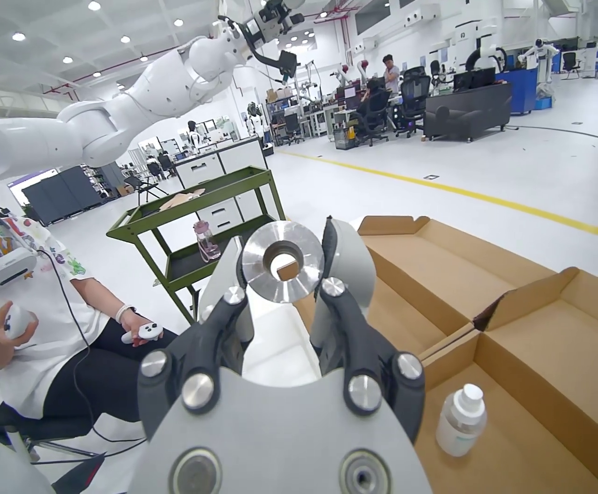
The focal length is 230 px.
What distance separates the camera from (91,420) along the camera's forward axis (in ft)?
1.808

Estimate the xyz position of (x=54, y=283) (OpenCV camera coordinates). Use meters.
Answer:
(-0.684, 0.135, 0.611)

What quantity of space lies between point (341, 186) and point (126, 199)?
4.430 m

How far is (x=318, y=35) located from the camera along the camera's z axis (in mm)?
5523

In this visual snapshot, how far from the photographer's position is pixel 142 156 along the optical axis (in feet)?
16.883

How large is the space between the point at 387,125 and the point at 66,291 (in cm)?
504.3

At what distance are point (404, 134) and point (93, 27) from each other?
6.376 metres

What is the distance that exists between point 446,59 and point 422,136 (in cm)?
113.0

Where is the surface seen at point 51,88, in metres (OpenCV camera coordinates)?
(-5.923, -3.691, 4.979)

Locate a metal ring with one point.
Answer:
(285, 290)

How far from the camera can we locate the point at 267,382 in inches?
15.11

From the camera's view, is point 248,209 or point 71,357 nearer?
point 71,357

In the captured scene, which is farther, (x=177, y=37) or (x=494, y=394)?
(x=177, y=37)

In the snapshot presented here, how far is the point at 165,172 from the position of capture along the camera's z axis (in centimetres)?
499.6

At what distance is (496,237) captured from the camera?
1297 mm

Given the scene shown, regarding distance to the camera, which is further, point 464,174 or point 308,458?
point 464,174

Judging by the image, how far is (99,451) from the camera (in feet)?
2.028

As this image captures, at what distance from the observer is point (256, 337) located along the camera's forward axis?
39.3cm
